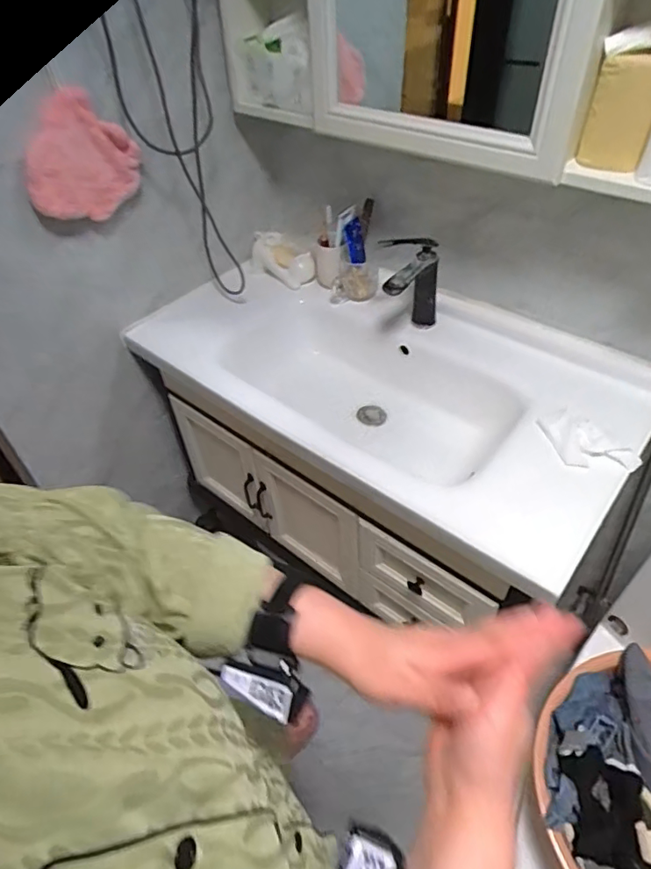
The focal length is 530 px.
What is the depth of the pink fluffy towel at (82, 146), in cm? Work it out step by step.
Edge pixels: (73, 86), (73, 220)
Physical size ≈ 21.1 cm
Size in the image = 220 − 86 = 134 px
Distance = focal length × physical size / size in the image = 530 × 21.1 / 134 = 83.5 cm
